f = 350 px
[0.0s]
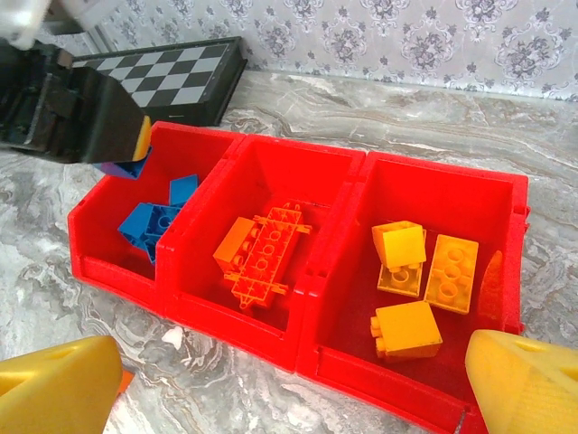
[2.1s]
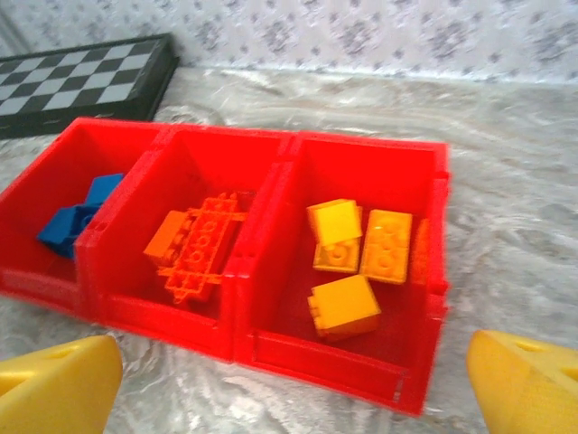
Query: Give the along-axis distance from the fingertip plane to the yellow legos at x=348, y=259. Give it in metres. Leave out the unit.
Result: 0.167
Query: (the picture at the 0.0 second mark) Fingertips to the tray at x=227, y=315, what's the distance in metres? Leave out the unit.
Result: 0.182
